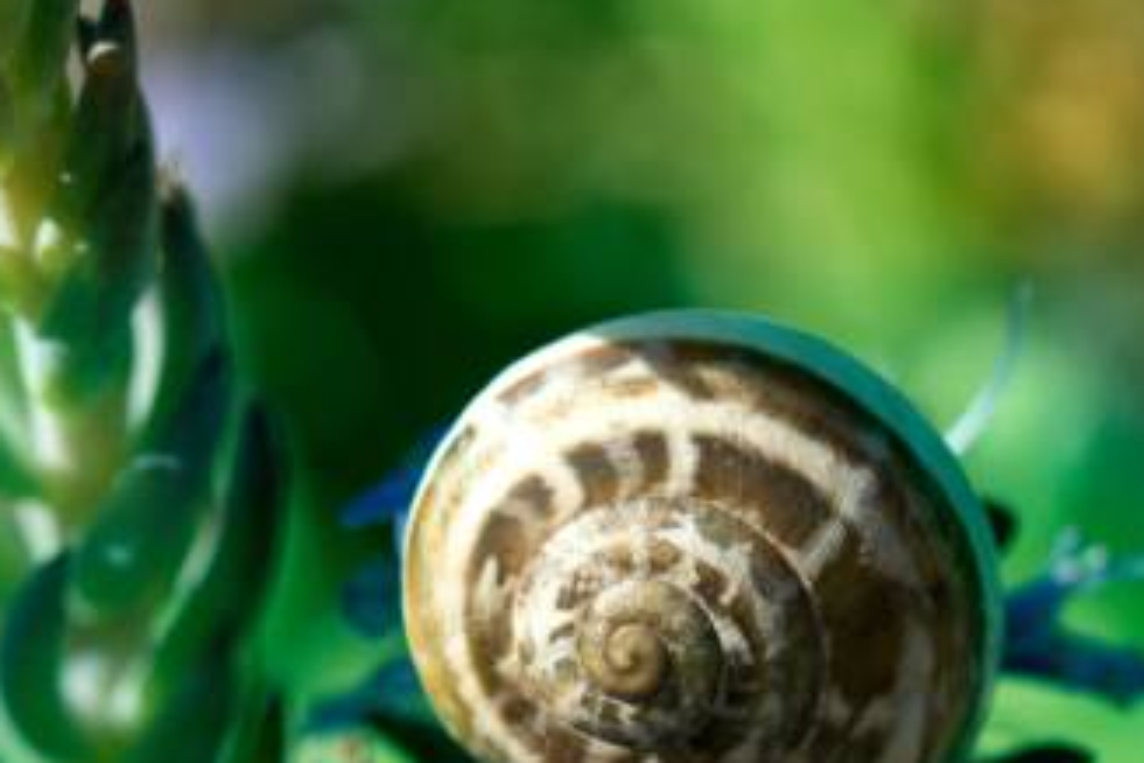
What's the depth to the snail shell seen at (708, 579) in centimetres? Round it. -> 13cm.
